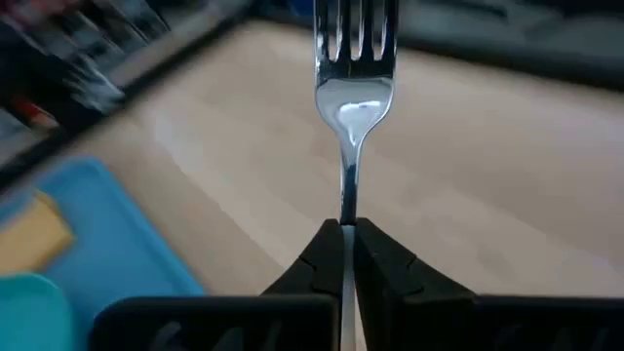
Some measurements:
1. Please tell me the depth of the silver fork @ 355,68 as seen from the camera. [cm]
Close to 10.1 cm.
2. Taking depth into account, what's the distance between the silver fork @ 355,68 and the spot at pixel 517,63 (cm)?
My estimate is 31.4 cm.
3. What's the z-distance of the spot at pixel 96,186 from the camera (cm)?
41.6 cm.
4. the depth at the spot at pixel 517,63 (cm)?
The camera is 32.8 cm from the spot at pixel 517,63.
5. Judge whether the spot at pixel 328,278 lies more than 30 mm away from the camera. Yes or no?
yes
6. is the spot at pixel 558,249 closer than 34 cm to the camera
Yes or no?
yes
